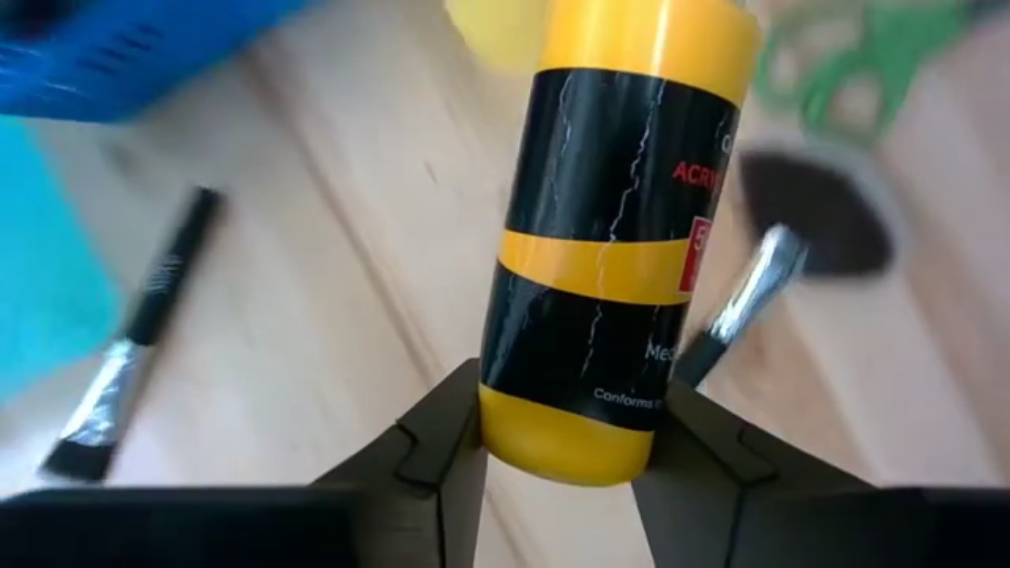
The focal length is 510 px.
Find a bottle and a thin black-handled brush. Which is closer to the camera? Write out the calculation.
Bottle: pixel (647, 60), depth ≈ 6.8 cm
Thin black-handled brush: pixel (79, 463), depth ≈ 20.5 cm
Depths: 6.8 < 20.5
Closer: bottle
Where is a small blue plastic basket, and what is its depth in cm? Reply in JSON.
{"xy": [89, 73], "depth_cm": 16.6}
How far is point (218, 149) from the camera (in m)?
0.207
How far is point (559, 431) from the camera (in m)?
0.077
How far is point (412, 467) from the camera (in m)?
0.062
